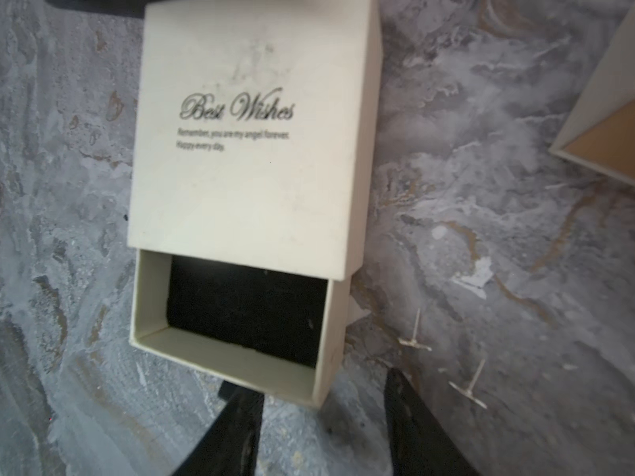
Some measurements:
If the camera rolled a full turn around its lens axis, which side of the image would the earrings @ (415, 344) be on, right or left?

right

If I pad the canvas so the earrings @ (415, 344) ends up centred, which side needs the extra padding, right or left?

right

